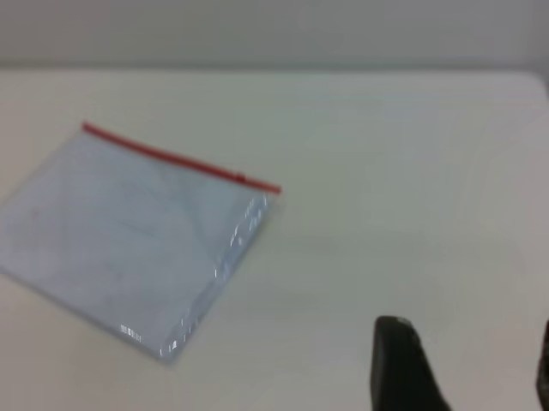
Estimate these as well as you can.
Input: I'd like to know the distance between the surface at column 78, row 74 and the surface at column 249, row 175. In inches, please.
Output: 13.8 in
Input: Please compare the bag seen at column 129, row 231 and the surface at column 432, row 389 and say which is nearer to the camera.
Output: the surface at column 432, row 389
Input: Which one's further back, the surface at column 253, row 285 or the surface at column 78, row 74?
Output: the surface at column 78, row 74
Input: For the surface at column 389, row 52 and the surface at column 416, row 174, which is farther from the camera?
Output: the surface at column 389, row 52
Input: depth from camera for the surface at column 368, row 101
In inches, please.
Output: 28.8 in
Input: How far back from the lens is the surface at column 249, row 175 in inches?
Output: 26.2 in
